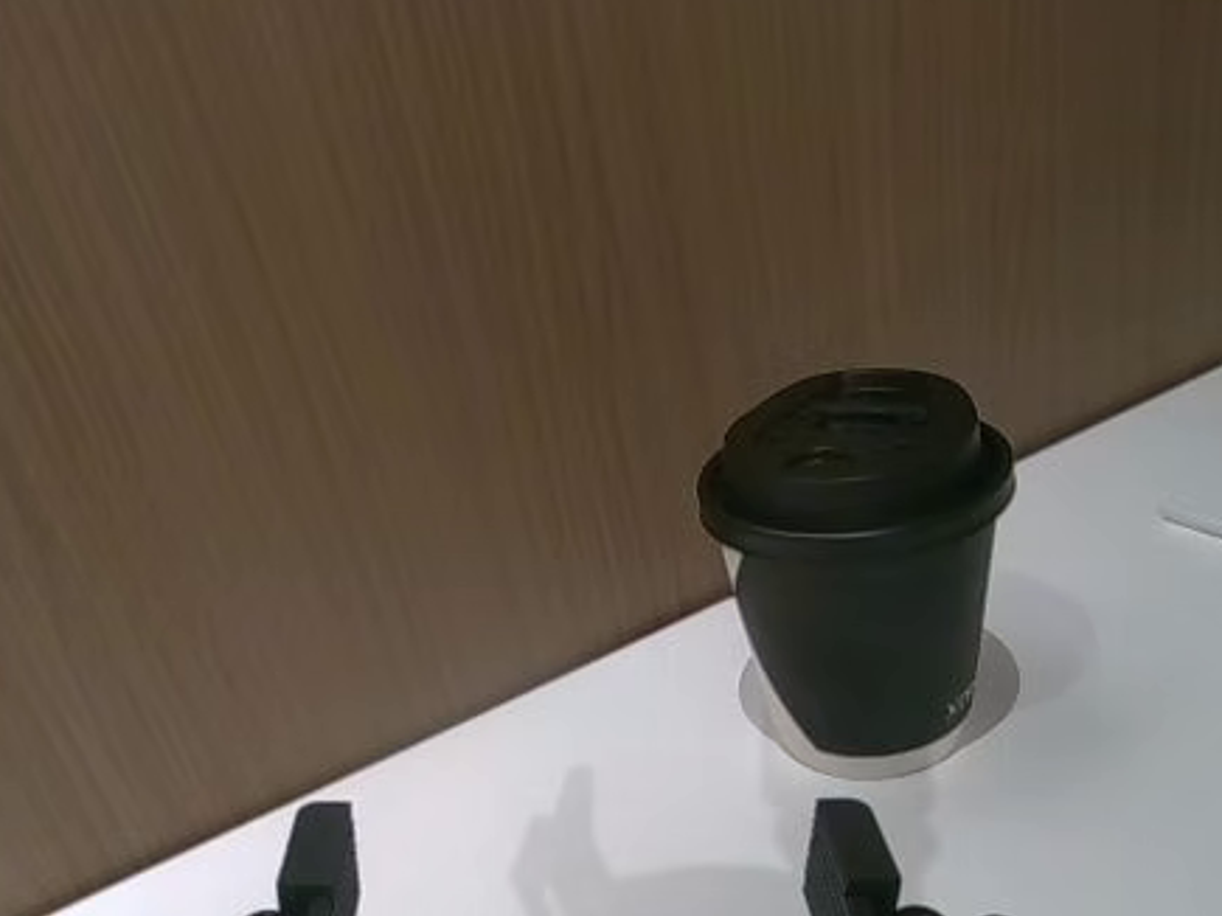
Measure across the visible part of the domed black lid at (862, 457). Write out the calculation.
Physical size ≈ 8.3 cm
Edges: (706, 468), (1009, 448)
Size in pixels = sqrt((1009 - 706)^2 + (468 - 448)^2) = 304 px
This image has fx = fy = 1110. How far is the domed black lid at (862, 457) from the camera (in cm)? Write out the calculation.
Depth = focal length * physical size / size in pixels = 1110 * 8.3 / 304 = 30.3 cm
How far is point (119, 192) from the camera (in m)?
0.309
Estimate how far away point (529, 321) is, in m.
0.379
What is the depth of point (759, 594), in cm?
31.7
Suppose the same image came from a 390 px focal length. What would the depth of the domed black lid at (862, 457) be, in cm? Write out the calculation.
Depth = focal length * physical size / size in pixels = 390 * 8.3 / 304 = 10.6 cm
